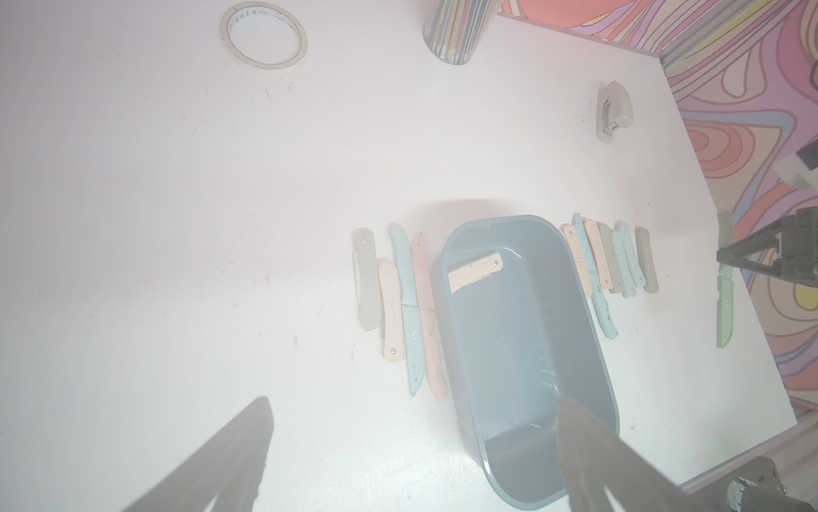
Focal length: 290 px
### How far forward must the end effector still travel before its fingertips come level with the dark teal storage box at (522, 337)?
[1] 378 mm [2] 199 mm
2

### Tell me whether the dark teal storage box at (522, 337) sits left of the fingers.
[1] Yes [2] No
2

